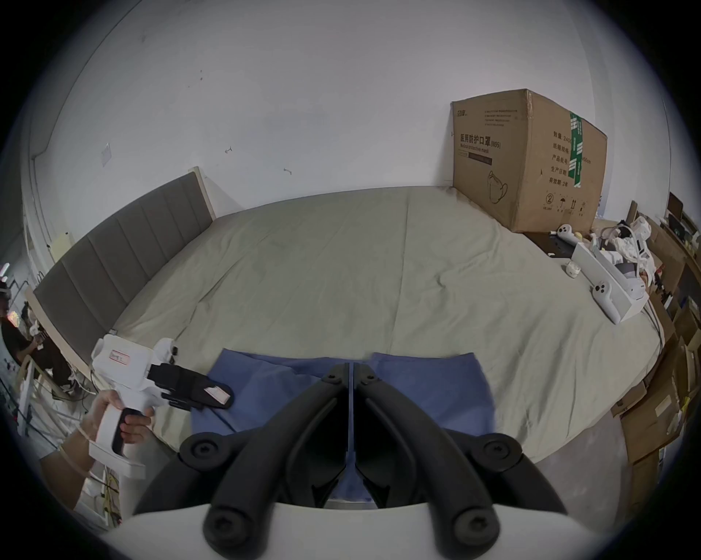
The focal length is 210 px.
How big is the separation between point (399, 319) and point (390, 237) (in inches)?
12.02

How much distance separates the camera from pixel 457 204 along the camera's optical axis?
0.765m

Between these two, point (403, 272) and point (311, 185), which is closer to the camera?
point (403, 272)

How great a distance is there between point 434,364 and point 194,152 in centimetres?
154.3

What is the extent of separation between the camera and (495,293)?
362 mm

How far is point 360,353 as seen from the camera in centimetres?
30.8

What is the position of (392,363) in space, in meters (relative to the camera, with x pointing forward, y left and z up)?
(0.280, -0.060, -0.120)

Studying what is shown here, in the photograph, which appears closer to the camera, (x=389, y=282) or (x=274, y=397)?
(x=274, y=397)

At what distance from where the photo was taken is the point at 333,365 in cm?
28.8

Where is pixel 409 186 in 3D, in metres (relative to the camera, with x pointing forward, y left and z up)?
(1.018, -0.320, 0.505)

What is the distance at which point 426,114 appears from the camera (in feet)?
2.621

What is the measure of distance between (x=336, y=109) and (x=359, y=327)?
3.438 ft

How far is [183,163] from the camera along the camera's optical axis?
90.9cm

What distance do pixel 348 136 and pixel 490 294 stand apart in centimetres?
98.4

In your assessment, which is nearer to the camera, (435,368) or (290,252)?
(435,368)

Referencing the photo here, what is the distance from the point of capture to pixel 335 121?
849 mm

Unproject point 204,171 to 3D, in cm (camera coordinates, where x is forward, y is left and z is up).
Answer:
(96.6, 90.9, 67.9)

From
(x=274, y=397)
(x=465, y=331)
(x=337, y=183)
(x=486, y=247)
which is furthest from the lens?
(x=337, y=183)

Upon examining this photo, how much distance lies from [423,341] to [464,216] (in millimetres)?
568

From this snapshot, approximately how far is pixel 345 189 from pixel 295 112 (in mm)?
512

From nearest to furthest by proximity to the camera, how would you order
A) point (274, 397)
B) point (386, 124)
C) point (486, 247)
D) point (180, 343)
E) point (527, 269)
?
point (274, 397) → point (180, 343) → point (527, 269) → point (486, 247) → point (386, 124)

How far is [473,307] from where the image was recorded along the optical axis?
13.58 inches

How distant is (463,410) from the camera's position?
0.207 meters
